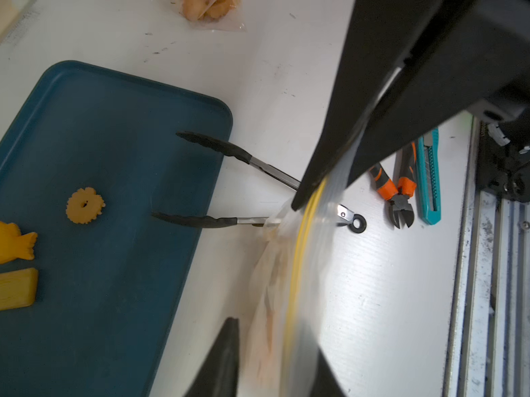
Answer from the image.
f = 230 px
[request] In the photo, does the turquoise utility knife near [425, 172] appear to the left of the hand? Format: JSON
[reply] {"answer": false}
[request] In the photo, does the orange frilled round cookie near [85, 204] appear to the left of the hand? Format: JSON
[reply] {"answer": true}
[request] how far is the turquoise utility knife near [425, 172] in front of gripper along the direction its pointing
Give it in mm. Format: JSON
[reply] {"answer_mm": 229}
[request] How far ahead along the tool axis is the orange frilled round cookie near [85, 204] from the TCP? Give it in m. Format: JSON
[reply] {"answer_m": 0.180}
